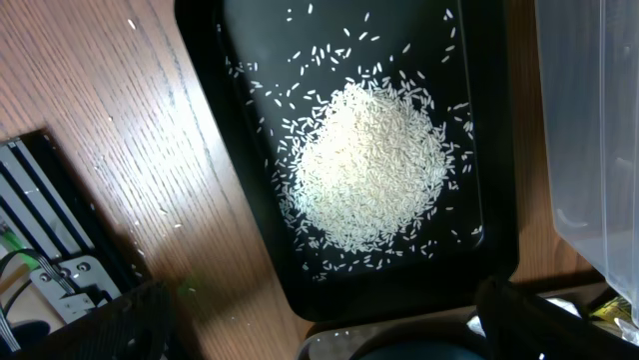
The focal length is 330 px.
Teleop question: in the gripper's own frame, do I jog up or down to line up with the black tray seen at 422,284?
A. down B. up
A

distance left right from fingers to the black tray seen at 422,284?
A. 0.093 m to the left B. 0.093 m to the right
B

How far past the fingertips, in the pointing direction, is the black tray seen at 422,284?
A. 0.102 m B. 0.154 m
B

